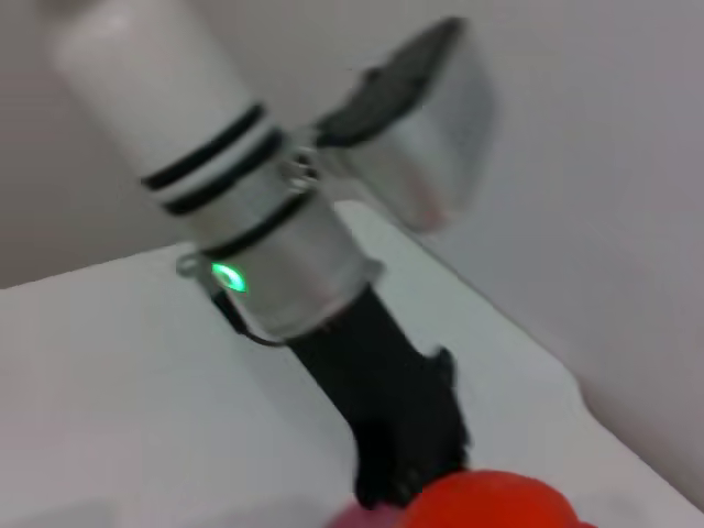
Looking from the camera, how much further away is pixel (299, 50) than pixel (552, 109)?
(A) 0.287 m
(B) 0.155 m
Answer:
A
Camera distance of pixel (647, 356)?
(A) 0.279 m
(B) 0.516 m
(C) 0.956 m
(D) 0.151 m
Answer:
B
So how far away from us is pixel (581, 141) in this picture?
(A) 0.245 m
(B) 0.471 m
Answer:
B
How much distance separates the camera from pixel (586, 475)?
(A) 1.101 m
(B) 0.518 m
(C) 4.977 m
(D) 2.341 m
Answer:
B
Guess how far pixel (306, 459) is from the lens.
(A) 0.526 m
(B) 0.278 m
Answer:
A
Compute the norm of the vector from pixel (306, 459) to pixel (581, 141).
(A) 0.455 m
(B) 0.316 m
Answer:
B
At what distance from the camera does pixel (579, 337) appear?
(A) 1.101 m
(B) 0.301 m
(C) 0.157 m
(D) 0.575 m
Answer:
D
